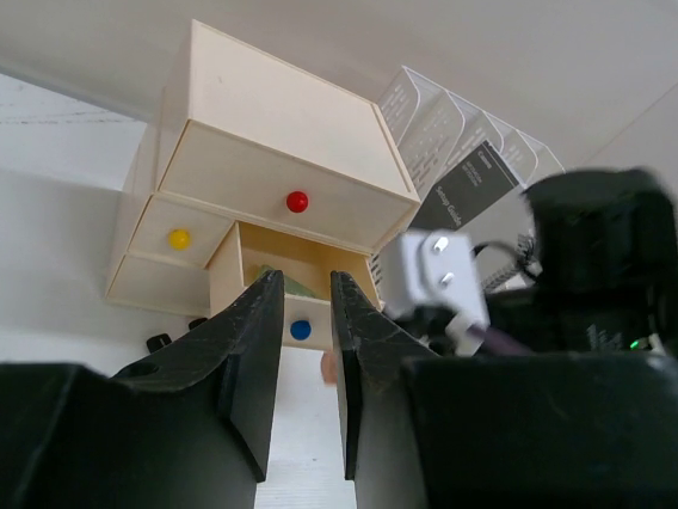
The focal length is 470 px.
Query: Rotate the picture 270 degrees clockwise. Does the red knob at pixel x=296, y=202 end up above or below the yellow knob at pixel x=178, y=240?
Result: Above
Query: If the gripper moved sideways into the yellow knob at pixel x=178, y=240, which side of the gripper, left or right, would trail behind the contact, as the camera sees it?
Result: Right
